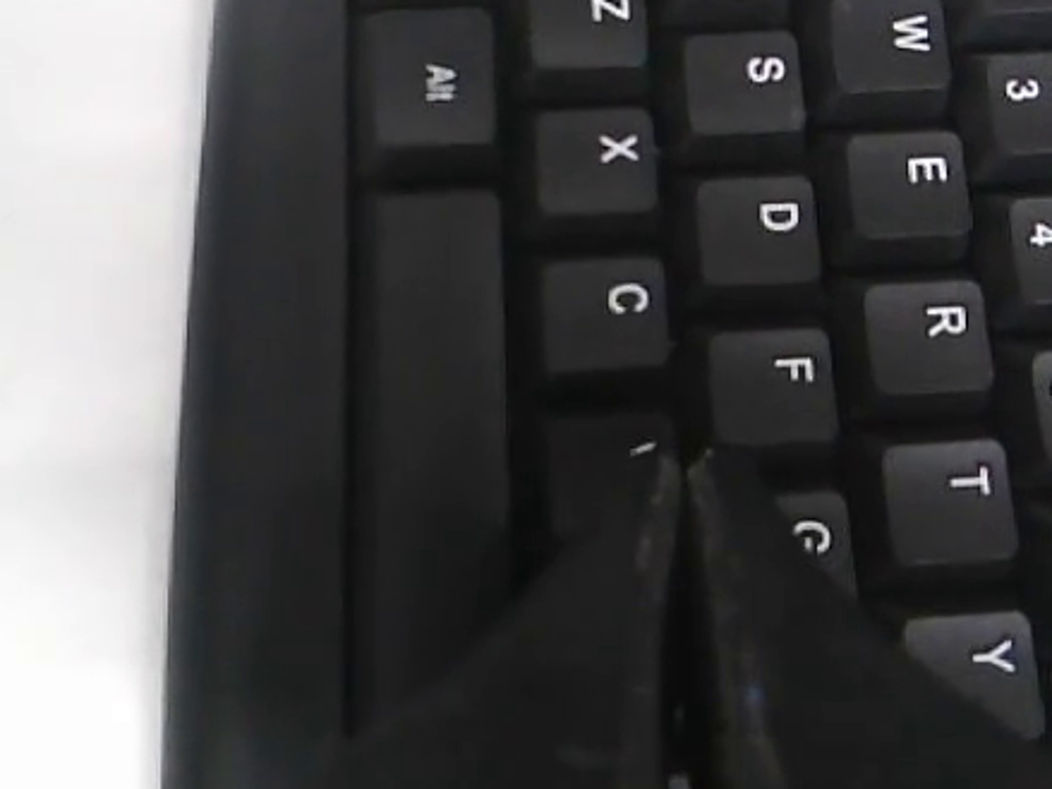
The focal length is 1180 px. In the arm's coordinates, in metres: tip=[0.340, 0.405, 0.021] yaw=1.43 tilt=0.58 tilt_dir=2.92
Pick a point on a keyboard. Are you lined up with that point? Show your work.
Keyboard: pixel (837, 113)
Going straight down, the gripper lands at: (673, 596)
Error right in the picture ≈ 0.020 m
Error up in the picture ≈ 0.058 m
Picture right, in the arm's axes = (cos(yaw), sin(yaw)) = (cos(1.43), sin(1.43)) = (0.140, 0.990)
Picture up, in the arm's axes = (-sin(yaw), cos(yaw)) = (-0.990, 0.140)
Move = error right × picture right + error up × picture up = 0.020 × (0.140, 0.990) + 0.058 × (-0.990, 0.140) = (-0.055, 0.028) m
Goal = tip + move = (0.340, 0.405) + (-0.055, 0.028) = (0.285, 0.433) m
Distance to move = √((-0.055)² + 0.028²) = 0.062 m
Lined up (within 0.02 m)? 0.062 ≥ 0.02, so no
